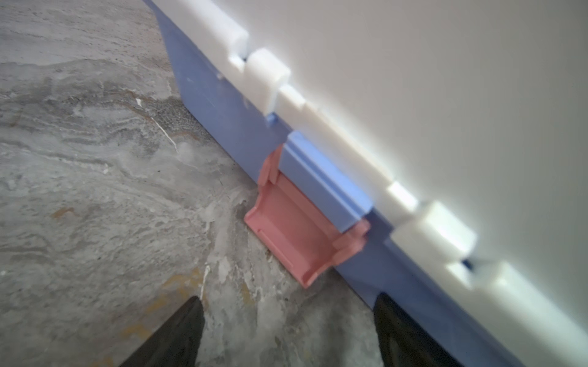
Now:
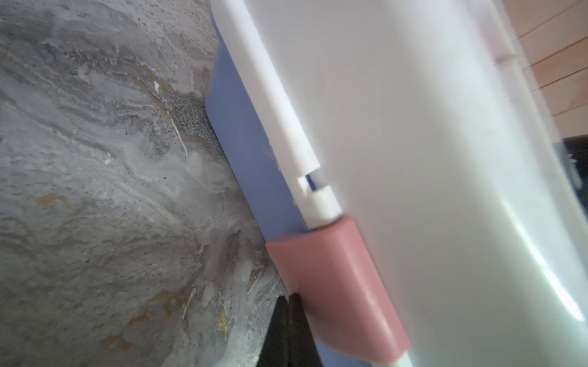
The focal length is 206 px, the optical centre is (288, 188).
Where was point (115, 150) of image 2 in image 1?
[111, 160]
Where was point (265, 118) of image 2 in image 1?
[187, 30]
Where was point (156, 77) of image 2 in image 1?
[137, 95]
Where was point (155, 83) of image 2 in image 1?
[137, 99]
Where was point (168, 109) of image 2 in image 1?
[152, 116]
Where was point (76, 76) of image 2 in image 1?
[72, 114]
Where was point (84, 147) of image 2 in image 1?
[85, 165]
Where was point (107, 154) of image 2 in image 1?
[105, 165]
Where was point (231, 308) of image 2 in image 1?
[254, 280]
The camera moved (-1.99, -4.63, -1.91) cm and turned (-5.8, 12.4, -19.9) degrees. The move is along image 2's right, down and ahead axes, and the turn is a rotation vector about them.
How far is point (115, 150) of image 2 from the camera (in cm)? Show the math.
In image 1: (111, 160)
Lens distortion: small
With the camera's turn undone = (111, 160) rotated by (5.8, -12.4, 19.9) degrees = (38, 42)
Disparity in y = 42 - 150 = -108 px
Pixels from centre = 42 - 188 = -146 px
Depth = (focal length × move down - pixels from centre × move ahead) / disparity = (206 × (-4.63) - (-146) × (-1.91)) / (-108) = (-953.78 - 278.86) / (-108) = -1232.64 / (-108) = 11.4 cm
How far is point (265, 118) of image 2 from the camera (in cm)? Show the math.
In image 1: (187, 30)
Lens distortion: small, but non-square pixels can throw off triangulation
Depth ≈ 8.0 cm
